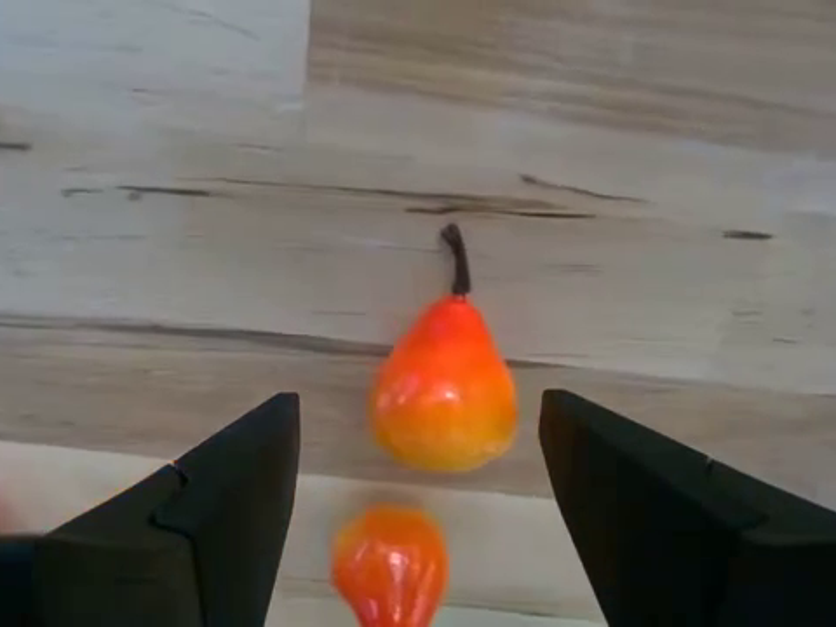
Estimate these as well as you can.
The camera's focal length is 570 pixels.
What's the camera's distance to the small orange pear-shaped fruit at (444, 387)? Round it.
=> 0.11 metres.
